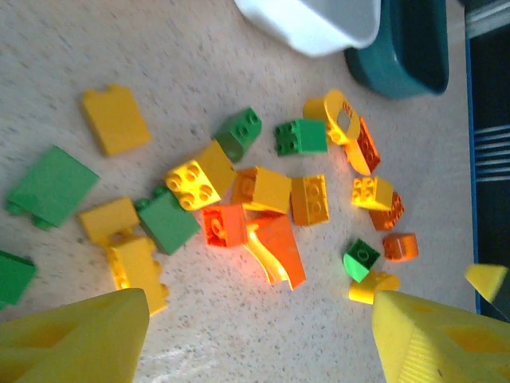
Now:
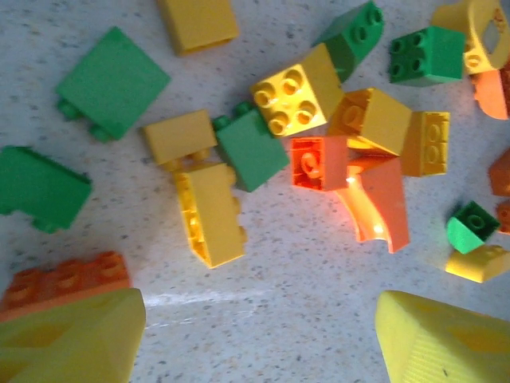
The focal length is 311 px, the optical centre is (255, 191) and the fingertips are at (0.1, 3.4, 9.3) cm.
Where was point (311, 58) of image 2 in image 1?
[205, 154]
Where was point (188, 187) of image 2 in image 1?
[117, 258]
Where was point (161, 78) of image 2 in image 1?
[91, 177]
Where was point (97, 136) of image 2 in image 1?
[39, 226]
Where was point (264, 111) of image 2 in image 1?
[175, 193]
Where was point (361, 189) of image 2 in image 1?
[259, 242]
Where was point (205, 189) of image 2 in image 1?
[131, 258]
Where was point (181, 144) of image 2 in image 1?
[110, 224]
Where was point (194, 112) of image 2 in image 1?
[120, 198]
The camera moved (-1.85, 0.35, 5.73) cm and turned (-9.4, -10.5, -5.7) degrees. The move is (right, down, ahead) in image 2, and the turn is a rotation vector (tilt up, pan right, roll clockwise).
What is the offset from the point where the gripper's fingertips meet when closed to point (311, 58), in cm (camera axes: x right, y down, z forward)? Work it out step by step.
Same point in image 1: (205, 154)
Lens distortion: small
Corrected for the turn = (205, 154) rotated by (9.4, 10.5, 5.7) degrees = (268, 99)
Disparity in x = 268 - 311 = -43 px
Pixels from centre = 268 - 255 = 13 px
Depth = (focal length * move right - pixels from centre * move ahead) / disparity = (311 * (-1.85) - 13 * 5.73) / (-43) = (-575.35 - 74.49) / (-43) = -649.84 / (-43) = 15.1 cm
Right of the camera = (x - centre x) * depth / focal length = (311 - 255) * 15.1 / 311 = 2.7 cm
Down from the camera = (y - centre y) * depth / focal length = (58 - 191) * 15.1 / 311 = -6.5 cm
From the fingertips = (right, down, depth) - fingertips = (2.7, -6.5, 15.1) - (0.1, 3.4, 9.3) = (2.6, -9.9, 5.8) cm
Is that point where the fingertips would close? no
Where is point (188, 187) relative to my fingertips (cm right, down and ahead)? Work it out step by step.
Same point in image 1: (117, 258)
Lens distortion: small
Corrected for the turn = (117, 258) rotated by (9.4, 10.5, 5.7) degrees = (180, 193)
Disparity in x = 180 - 188 = -8 px, too small to triangulate
Depth by eye: about 15.5 cm
Right of the camera = (x - centre x) * depth / focal length = (188 - 255) * 15.5 / 311 = -3.3 cm
Down from the camera = (y - centre y) * depth / focal length = (187 - 191) * 15.5 / 311 = -0.2 cm
From the fingertips = (right, down, depth) - fingertips = (-3.3, -0.2, 15.5) - (0.1, 3.4, 9.3) = (-3.4, -3.6, 6.2) cm
Is that point where the fingertips would close? no
